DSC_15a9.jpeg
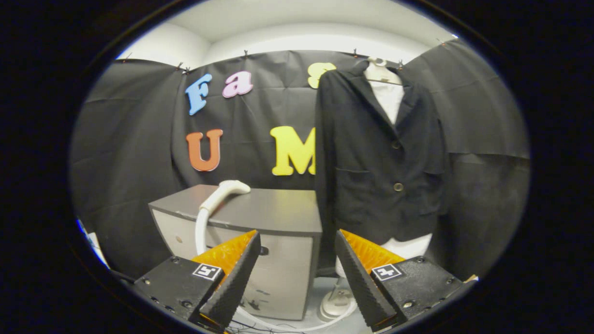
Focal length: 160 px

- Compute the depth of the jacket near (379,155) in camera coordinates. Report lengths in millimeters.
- around 348 millimeters
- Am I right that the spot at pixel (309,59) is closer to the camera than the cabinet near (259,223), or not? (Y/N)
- N
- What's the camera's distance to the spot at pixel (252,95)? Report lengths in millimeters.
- around 825 millimeters
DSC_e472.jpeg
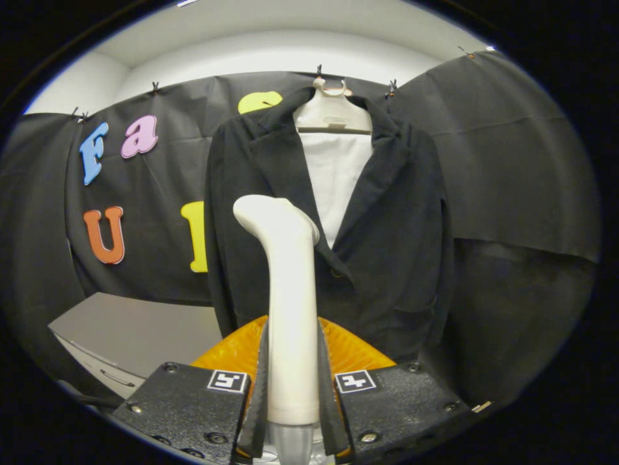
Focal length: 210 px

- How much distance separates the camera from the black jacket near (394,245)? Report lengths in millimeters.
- around 290 millimeters
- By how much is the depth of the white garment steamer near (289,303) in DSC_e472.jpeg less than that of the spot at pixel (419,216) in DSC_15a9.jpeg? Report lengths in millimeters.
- 198 millimeters
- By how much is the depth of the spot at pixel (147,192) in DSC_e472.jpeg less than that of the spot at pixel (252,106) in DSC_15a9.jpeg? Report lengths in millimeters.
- 214 millimeters
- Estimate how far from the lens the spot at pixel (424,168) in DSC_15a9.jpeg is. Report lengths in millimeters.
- around 324 millimeters
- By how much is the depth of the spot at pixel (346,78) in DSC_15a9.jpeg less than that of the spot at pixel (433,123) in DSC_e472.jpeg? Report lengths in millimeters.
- 173 millimeters
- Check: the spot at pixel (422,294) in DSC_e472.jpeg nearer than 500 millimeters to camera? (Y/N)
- Y
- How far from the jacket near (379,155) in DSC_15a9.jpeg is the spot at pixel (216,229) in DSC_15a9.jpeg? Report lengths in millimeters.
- around 439 millimeters
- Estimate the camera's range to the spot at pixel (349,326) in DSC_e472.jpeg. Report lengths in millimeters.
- around 283 millimeters
